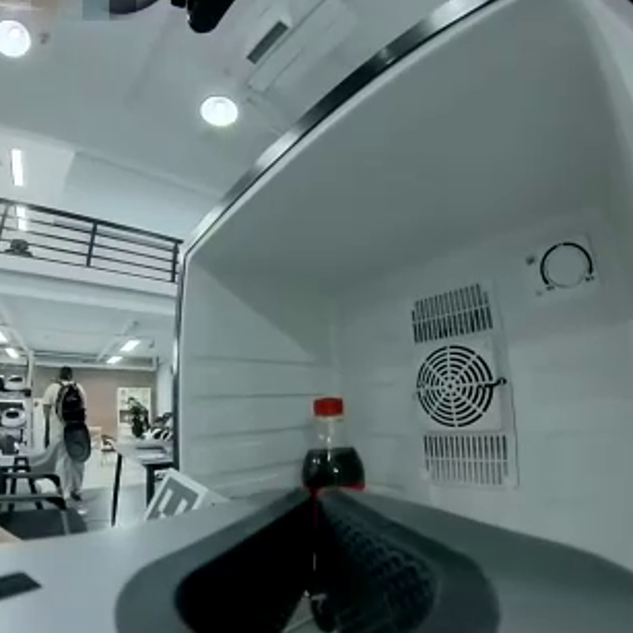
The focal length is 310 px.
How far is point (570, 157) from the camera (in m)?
0.16
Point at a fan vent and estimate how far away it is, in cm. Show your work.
Pixel: (456, 384)
Endpoints: (426, 357), (483, 414)
Span in the image = √((483 - 426)² + (414 - 357)²) = 81 px
Actual span ≈ 8.4 cm
Distance = focal length × actual span / span in the image = 310 × 8.4 / 81 = 32.1 cm
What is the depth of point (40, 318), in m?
3.79
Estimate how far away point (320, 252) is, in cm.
31.7
